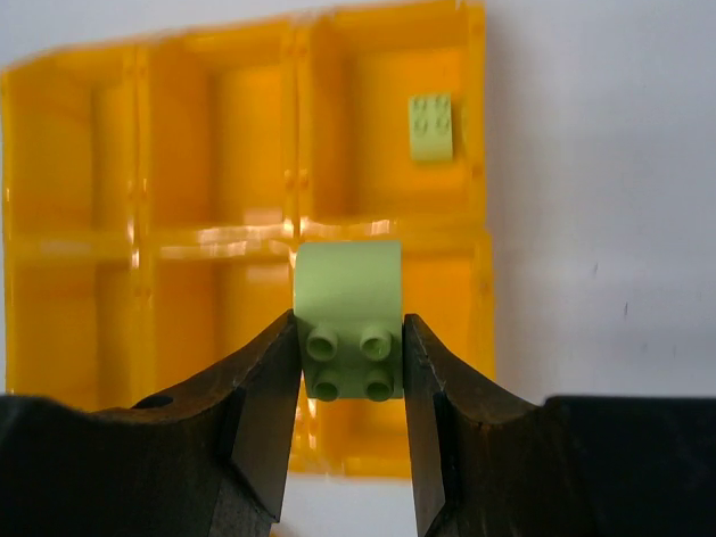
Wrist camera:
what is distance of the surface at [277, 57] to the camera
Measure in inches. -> Approximately 14.5 in.
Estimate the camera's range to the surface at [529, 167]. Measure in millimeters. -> 335 mm, roughly.
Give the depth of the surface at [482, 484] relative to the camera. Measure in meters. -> Around 0.053 m.
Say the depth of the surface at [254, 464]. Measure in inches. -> Roughly 3.4 in.
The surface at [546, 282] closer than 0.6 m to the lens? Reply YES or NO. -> YES
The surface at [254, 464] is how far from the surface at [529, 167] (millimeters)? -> It comes to 312 mm.
